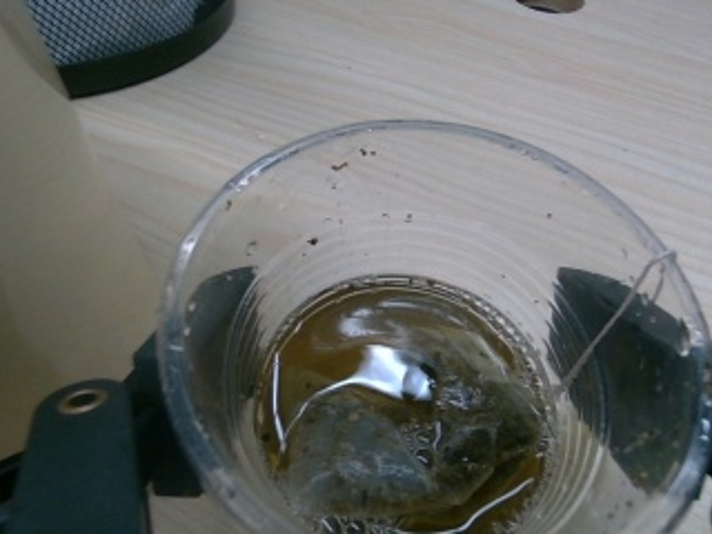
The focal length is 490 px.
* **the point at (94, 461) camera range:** 0.06 m
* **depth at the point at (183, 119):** 0.23 m
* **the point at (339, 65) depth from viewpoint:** 0.26 m
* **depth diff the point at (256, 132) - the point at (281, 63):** -0.04 m
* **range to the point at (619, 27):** 0.30 m
